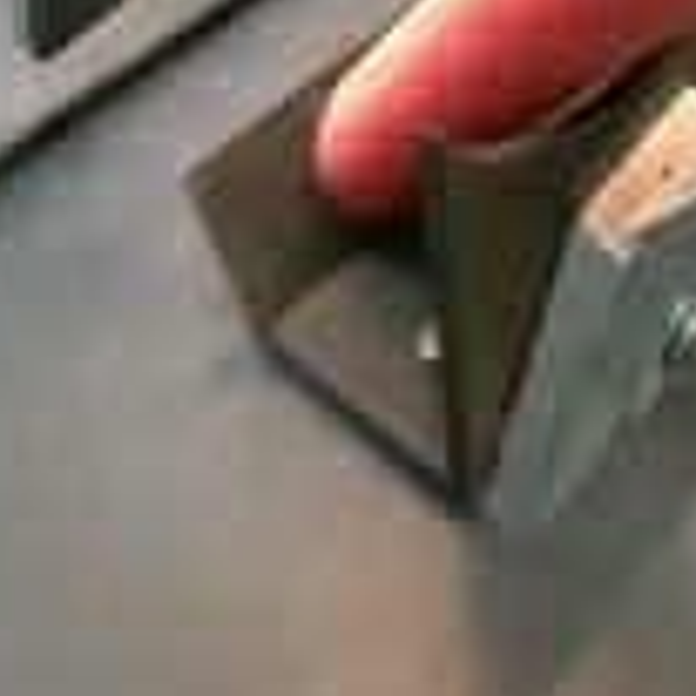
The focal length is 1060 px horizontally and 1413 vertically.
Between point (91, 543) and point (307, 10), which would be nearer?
point (91, 543)

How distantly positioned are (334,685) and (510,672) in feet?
0.119

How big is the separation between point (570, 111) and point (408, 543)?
80 millimetres

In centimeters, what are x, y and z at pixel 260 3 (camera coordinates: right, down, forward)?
(-3.7, -10.7, 44.5)

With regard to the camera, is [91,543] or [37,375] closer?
[91,543]

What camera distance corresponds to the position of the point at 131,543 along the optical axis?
0.852ft

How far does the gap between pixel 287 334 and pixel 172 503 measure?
0.049m

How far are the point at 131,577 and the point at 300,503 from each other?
44mm

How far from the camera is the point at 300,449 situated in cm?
27.2

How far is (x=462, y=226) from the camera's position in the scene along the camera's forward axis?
8.43 inches

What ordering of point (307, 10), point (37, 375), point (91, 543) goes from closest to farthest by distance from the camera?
point (91, 543) < point (37, 375) < point (307, 10)

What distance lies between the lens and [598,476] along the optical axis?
250mm

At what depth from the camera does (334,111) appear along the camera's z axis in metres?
0.298

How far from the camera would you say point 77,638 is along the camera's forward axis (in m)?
0.243

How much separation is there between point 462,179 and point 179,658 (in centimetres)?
10.0

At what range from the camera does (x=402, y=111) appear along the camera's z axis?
268 millimetres

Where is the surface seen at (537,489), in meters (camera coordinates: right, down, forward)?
(0.023, 0.013, 0.134)

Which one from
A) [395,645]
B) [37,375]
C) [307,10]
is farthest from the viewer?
[307,10]

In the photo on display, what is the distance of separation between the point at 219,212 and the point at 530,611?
0.120m

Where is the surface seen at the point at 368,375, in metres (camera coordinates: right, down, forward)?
(0.005, 0.005, 0.275)

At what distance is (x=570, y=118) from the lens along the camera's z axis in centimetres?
23.2

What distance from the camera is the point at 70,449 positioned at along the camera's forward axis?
287mm
